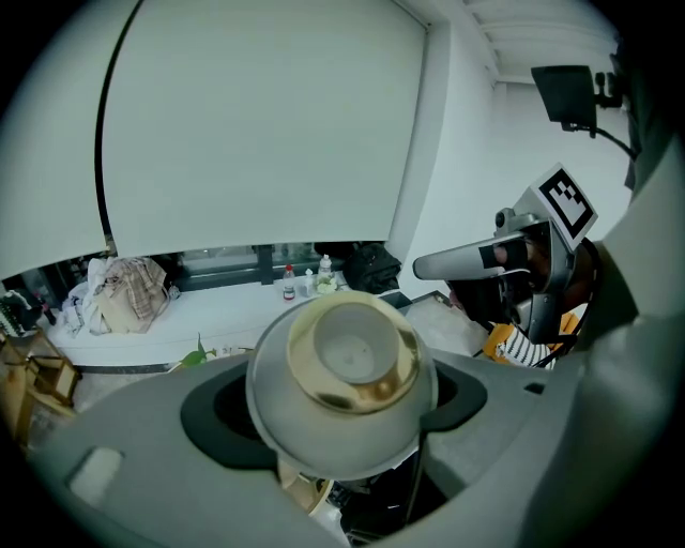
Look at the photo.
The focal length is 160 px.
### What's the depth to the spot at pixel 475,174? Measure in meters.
1.120 meters

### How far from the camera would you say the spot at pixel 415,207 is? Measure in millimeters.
1024 millimeters

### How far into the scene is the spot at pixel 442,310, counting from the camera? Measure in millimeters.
1700 millimeters

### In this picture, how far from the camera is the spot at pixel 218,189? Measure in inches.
22.3 inches

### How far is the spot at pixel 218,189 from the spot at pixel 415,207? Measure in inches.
45.4 inches

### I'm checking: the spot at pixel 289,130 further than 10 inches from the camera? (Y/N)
Y

